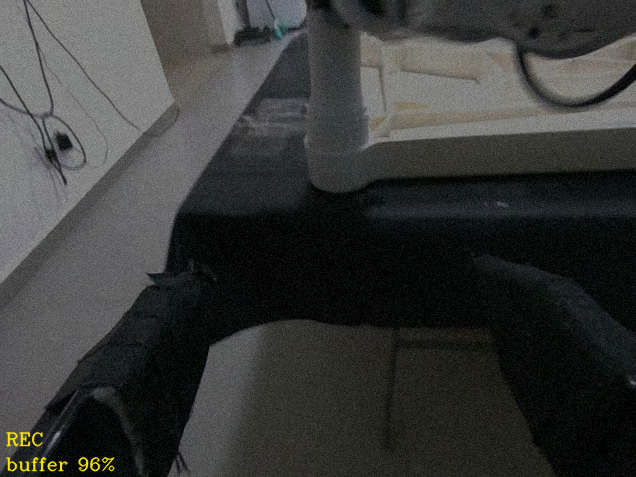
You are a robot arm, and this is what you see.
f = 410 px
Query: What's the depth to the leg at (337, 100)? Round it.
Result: About 28 centimetres
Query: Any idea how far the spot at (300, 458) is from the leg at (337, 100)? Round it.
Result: About 81 centimetres
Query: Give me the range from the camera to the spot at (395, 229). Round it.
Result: About 30 centimetres
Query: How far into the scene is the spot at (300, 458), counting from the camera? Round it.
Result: About 86 centimetres
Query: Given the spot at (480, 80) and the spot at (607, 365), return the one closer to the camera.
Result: The spot at (607, 365)
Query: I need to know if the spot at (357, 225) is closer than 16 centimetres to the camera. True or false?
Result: False
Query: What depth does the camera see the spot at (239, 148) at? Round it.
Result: About 43 centimetres
